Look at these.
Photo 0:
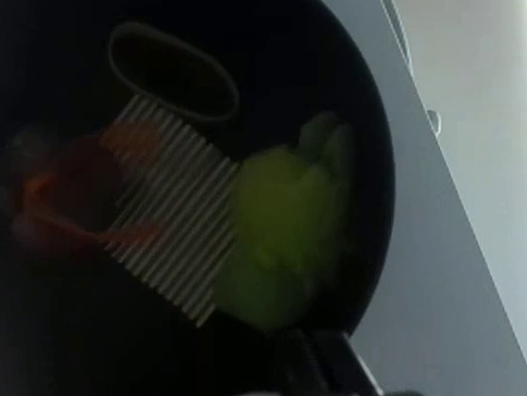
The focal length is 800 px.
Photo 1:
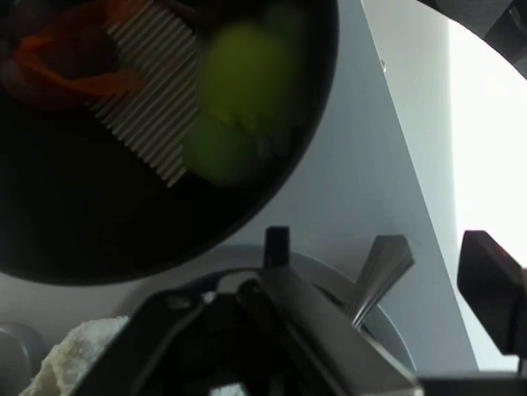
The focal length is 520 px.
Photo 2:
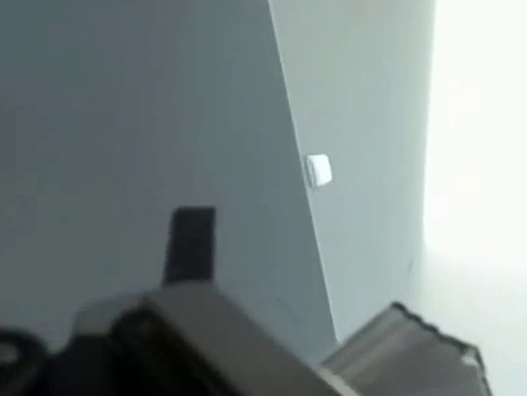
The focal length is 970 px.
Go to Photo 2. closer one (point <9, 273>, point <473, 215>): Point <9, 273>
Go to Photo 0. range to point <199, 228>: 29 cm
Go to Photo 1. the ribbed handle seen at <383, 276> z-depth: 24 cm
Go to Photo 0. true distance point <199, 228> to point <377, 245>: 8 cm
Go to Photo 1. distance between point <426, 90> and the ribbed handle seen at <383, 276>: 52 cm
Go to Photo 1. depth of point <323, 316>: 10 cm
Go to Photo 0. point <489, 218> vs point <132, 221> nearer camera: Point <132, 221>
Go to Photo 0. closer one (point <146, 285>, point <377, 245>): Point <377, 245>
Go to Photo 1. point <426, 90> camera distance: 70 cm
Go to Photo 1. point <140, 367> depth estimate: 9 cm
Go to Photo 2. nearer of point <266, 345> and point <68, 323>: Point <266, 345>
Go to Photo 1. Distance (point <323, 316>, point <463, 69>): 68 cm
